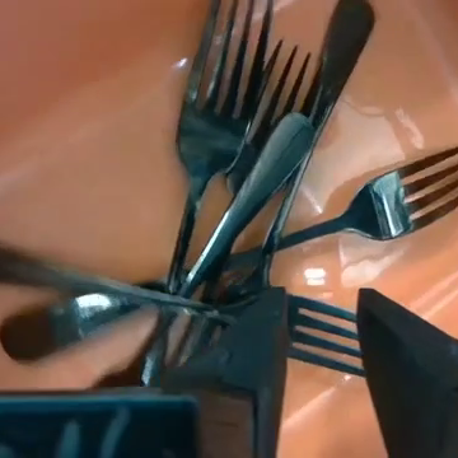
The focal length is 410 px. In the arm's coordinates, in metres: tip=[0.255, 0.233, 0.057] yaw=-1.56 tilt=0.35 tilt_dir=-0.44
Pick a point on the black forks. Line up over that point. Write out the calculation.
Black forks: pixel (256, 191)
Where the gripper would land: (289, 275)
Offset right in the picture: about -0.014 m
Offset up in the picture: about 0.033 m
Picture right, in the arm's axes = (cos(yaw), sin(yaw)) = (cos(-1.56), sin(-1.56)) = (0.011, -1.000)
Picture up, in the arm's axes = (-sin(yaw), cos(yaw)) = (1.000, 0.011)
Move = offset right * picture right + offset up * picture up = -0.014 * (0.011, -1.000) + 0.033 * (1.000, 0.011) = (0.033, 0.014) m
Goal = tip + move = (0.255, 0.233) + (0.033, 0.014) = (0.288, 0.247) m
Distance to move = sqrt(0.033^2 + 0.014^2) = 0.036 m
Lined up to begin with (within 0.02 m)? 0.036 >= 0.02, so no
